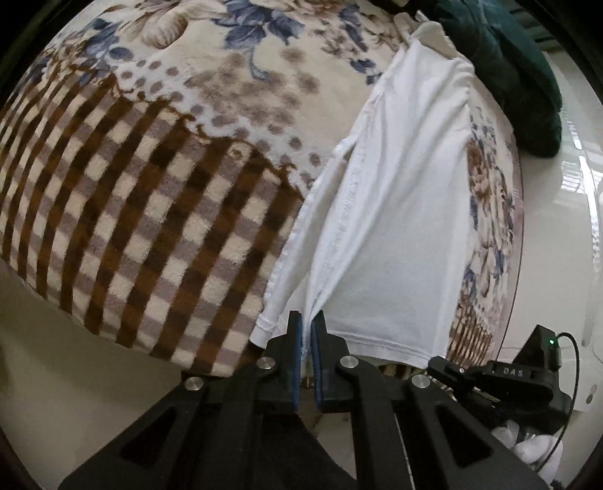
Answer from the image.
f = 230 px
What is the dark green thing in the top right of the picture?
It is a bunched-up piece of soft, dark green fabric.
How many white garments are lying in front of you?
There is one white garment.
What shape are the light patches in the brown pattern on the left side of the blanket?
Roughly square
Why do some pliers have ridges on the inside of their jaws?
The ridges help the jaws grip an object so that it doesn't slip.
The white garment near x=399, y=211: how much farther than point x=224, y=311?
47 mm
